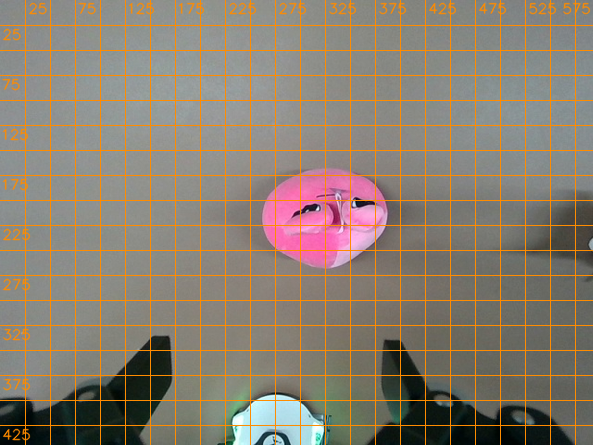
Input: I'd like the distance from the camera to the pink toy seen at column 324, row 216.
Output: 43.6 cm
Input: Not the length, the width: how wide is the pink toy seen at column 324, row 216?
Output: 18.1 cm
